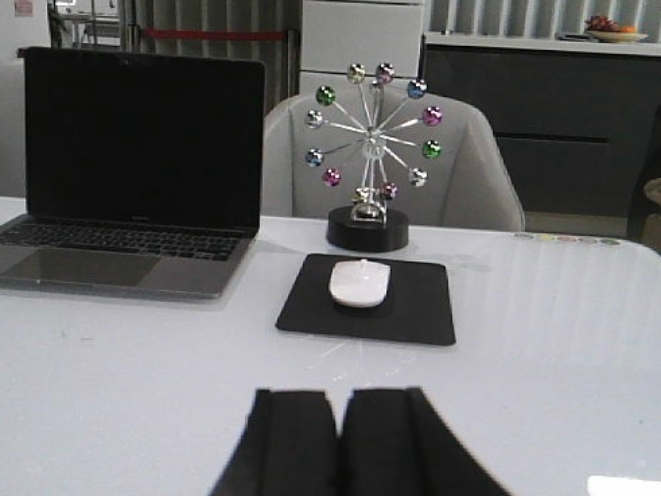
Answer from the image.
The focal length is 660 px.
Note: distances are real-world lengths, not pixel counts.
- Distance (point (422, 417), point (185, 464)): 349 mm.
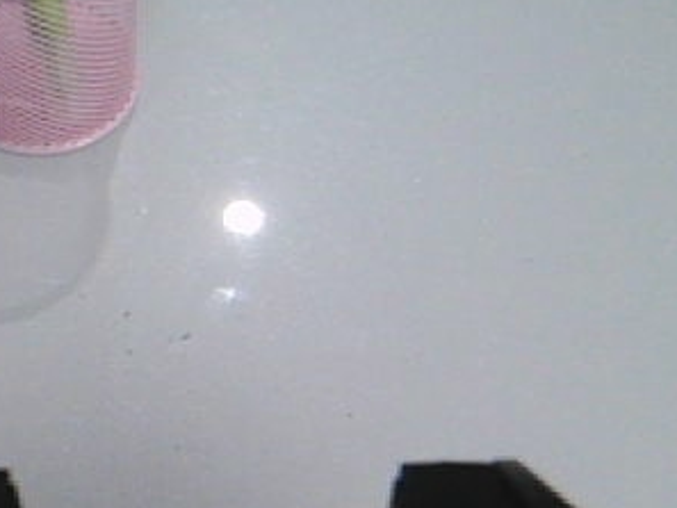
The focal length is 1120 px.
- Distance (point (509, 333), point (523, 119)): 102 mm.
